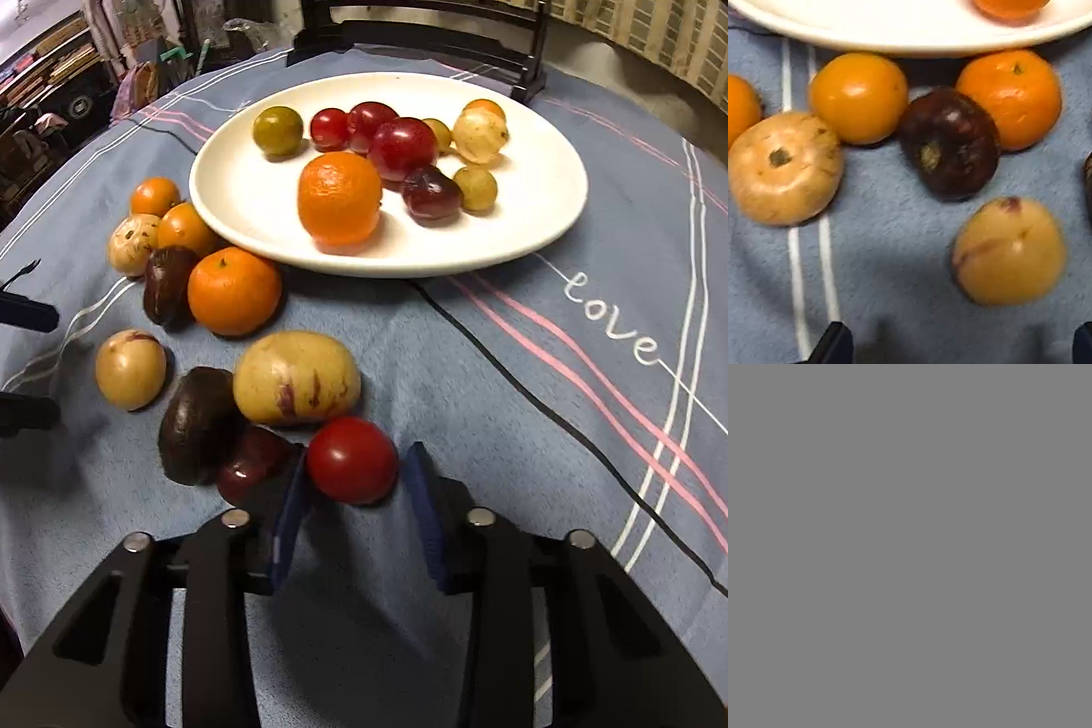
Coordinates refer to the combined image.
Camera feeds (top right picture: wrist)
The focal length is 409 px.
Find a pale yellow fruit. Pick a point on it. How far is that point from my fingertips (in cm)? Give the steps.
Where the fingertips would meet: at (959, 327), depth ≈ 13.1 cm
Pale yellow fruit: at (1008, 250), depth ≈ 13.4 cm
Forward = object depth - fingertip depth = 13.4 - 13.1 = 0.3 cm
Right of the fingertips ≈ 1.6 cm
Down from the fingertips ≈ -2.5 cm
Total distance = √(forward² + right² + down²) = √(0.3² + 1.6² + (-2.5)²) = 3.0 cm
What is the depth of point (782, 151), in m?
0.134
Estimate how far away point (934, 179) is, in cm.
15.1
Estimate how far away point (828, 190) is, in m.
0.144
